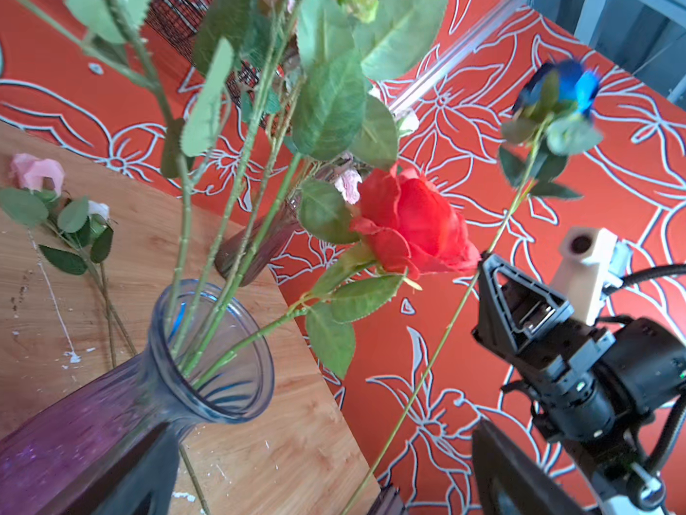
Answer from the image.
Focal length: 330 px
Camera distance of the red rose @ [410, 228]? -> Roughly 18.1 cm.
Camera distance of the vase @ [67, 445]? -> Roughly 21.8 cm.
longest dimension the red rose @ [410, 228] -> Roughly 6.9 cm.
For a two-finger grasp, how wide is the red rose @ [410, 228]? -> Roughly 4.8 cm.
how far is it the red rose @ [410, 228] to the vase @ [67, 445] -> Roughly 25.8 cm.
